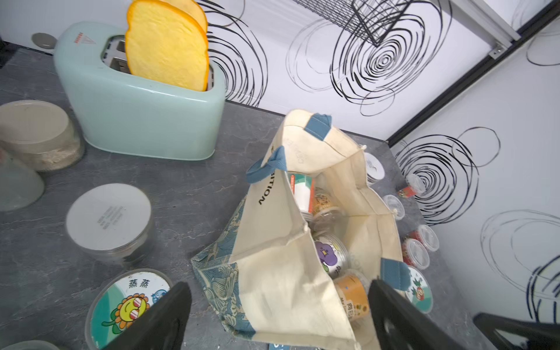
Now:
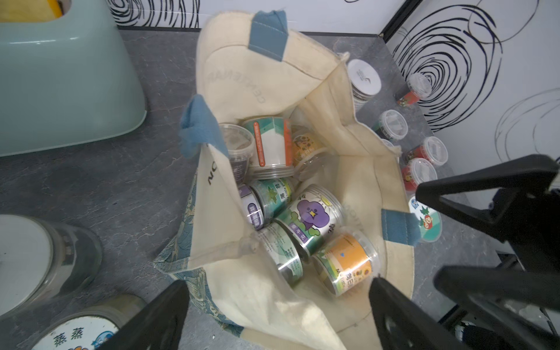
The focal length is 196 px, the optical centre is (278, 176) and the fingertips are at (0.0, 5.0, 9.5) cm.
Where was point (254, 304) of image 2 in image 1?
[282, 290]
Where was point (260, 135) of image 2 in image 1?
[294, 184]
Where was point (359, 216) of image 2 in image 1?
[362, 265]
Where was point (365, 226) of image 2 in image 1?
[366, 272]
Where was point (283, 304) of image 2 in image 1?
[309, 285]
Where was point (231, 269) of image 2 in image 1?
[269, 261]
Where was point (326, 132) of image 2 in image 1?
[342, 195]
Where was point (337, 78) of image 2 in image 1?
[357, 158]
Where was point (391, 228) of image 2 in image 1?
[388, 274]
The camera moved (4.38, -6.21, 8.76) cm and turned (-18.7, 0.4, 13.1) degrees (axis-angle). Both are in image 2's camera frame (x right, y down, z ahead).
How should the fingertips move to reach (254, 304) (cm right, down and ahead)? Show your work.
Same point in image 1: (282, 290)
Lens distortion: small
Without the rotation = (282, 290) rotated by (18.7, -0.4, -13.1) degrees = (296, 213)
Shift in y = 213 - 304 = -91 px
Pixels from centre = 213 - 176 = 37 px
Depth = (focal length * move down - pixels from centre * move ahead) / shift = (196 * (-6.21) - 37 * 8.76) / (-91) = (-1217.16 - 324.12) / (-91) = -1541.28 / (-91) = 16.9 cm
Right of the camera: about -2.1 cm
Down from the camera: about 10.3 cm
Offset = (right, down, depth) - fingertips = (-2.1, 10.3, 16.9) - (0.0, 5.0, 9.5) = (-2.1, 5.3, 7.4) cm
Between the fingers? no
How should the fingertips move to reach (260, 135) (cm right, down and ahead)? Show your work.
Same point in image 1: (294, 184)
Lens distortion: small
Without the rotation = (294, 184) rotated by (18.7, -0.4, -13.1) degrees = (287, 115)
Shift in x = 287 - 260 = 27 px
Pixels from centre = 287 - 278 = 9 px
Depth = (focal length * move right - pixels from centre * move ahead) / shift = (196 * 4.38 - 9 * 8.76) / 27 = (858.48 - 78.84) / 27 = 779.64 / 27 = 28.9 cm
Right of the camera: about -2.6 cm
Down from the camera: about -5.7 cm
Offset = (right, down, depth) - fingertips = (-2.6, -5.7, 28.9) - (0.0, 5.0, 9.5) = (-2.6, -10.7, 19.4) cm
Between the fingers? no
